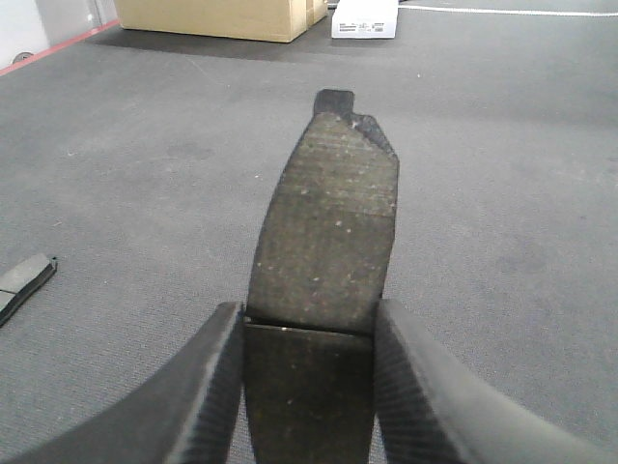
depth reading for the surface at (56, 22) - 1.162m
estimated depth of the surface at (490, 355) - 0.383m
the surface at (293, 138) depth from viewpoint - 0.693m
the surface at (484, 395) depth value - 0.079m
